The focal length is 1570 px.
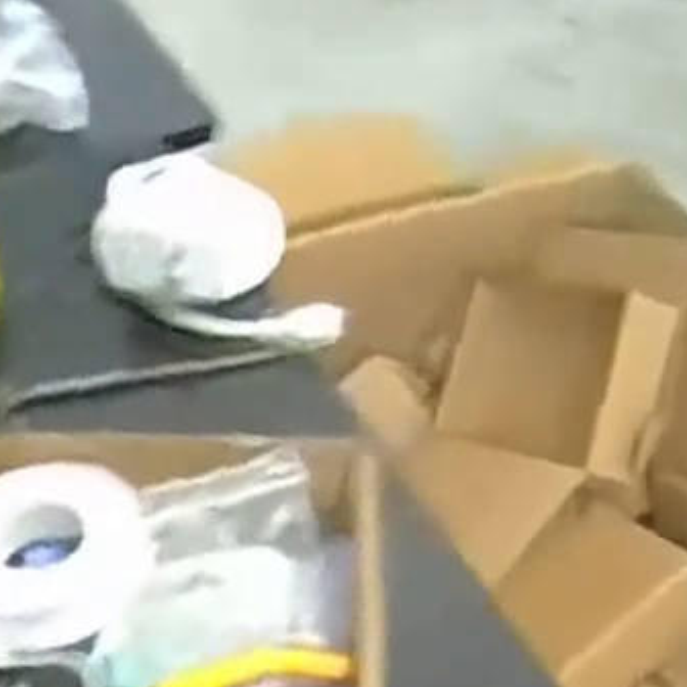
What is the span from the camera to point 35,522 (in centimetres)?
56.5

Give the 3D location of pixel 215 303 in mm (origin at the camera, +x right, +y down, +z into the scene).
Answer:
(-55, -17, 684)

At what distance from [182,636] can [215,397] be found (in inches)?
6.42

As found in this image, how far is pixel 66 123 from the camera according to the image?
831 millimetres

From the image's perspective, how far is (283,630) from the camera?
54.4 centimetres

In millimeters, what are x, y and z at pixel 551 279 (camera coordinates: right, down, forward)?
(153, -47, 1155)

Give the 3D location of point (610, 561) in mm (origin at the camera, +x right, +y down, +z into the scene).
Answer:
(193, 157, 1122)

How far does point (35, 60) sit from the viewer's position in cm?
87.2

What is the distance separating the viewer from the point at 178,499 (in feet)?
1.83

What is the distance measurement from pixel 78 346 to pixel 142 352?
0.092ft

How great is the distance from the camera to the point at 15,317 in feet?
2.32

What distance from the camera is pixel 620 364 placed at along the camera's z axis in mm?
1061

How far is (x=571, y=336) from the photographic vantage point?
3.762ft

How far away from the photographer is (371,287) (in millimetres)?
1275

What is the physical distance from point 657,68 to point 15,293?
5.186ft
